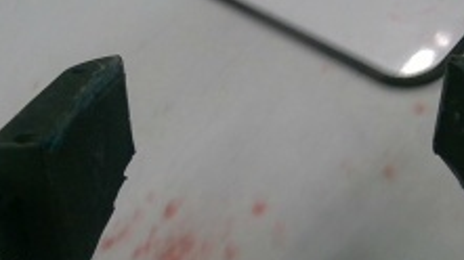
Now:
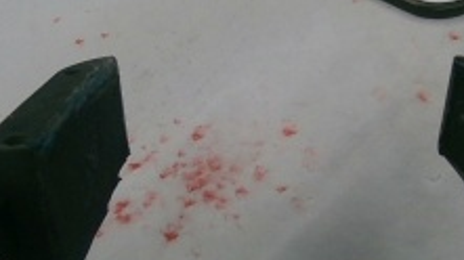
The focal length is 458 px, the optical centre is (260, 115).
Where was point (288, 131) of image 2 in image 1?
[258, 210]
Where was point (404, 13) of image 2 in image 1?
[371, 83]
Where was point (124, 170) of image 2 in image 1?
[98, 249]
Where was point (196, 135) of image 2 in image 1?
[168, 211]
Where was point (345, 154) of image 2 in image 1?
[314, 232]
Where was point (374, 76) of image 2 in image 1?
[343, 150]
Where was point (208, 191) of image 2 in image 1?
out of view
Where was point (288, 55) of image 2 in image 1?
[260, 127]
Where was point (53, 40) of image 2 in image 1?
hidden
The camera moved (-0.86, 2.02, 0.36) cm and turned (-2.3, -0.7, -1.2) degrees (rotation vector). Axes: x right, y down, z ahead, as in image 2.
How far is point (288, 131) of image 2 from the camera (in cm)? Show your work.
Same point in image 1: (258, 210)
Lens distortion: small
Corrected for the turn = (258, 210) rotated by (2.3, 0.7, 1.2) degrees = (262, 191)
Shift in y = 191 - 131 = 60 px
Pixels from centre = 191 - 115 = 76 px
Depth = (focal length * move down - pixels from centre * move ahead) / shift = (458 * 2.02 - 76 * 0.36) / 60 = (925.16 - 27.36) / 60 = 897.8 / 60 = 15.0 cm
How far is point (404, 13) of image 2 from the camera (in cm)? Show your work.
Same point in image 1: (371, 83)
Lens distortion: small
Corrected for the turn = (371, 83) rotated by (2.3, 0.7, 1.2) degrees = (378, 67)
Shift in y = 67 - 13 = 54 px
Pixels from centre = 67 - 115 = -48 px
Depth = (focal length * move down - pixels from centre * move ahead) / shift = (458 * 2.02 - (-48) * 0.36) / 54 = (925.16 - (-17.28)) / 54 = 942.44 / 54 = 17.5 cm
